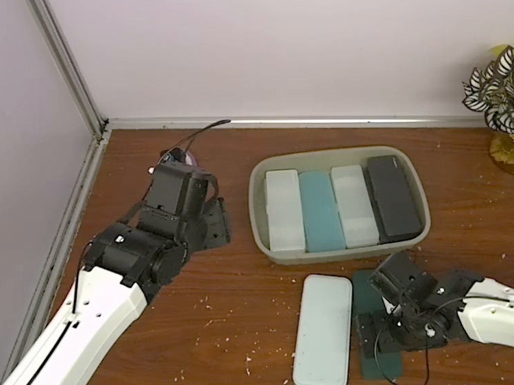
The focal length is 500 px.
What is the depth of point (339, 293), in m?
0.916
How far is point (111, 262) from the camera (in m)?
0.520
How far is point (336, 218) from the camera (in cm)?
103.9
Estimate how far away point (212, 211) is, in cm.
69.1
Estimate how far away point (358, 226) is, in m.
1.018
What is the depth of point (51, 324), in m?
0.469
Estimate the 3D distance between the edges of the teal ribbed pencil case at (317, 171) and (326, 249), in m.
0.182
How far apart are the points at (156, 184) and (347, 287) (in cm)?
48.1
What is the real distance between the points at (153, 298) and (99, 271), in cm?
7.1
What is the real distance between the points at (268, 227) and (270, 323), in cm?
18.3
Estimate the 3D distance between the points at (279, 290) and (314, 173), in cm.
27.5
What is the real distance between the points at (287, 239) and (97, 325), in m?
0.526
